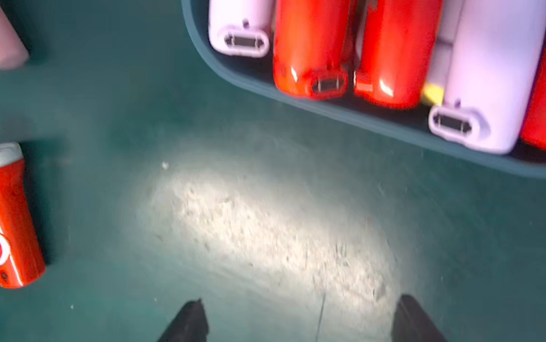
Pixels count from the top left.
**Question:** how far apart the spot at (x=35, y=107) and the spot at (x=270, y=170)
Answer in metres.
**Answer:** About 0.227 m.

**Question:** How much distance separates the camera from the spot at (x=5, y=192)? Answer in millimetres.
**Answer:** About 329 mm.

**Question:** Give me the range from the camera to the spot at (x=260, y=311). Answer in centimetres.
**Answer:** About 32.1 cm.

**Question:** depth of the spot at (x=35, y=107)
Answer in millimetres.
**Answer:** About 341 mm.

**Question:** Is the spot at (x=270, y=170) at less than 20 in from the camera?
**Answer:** Yes.

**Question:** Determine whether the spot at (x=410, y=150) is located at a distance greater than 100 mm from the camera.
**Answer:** Yes.

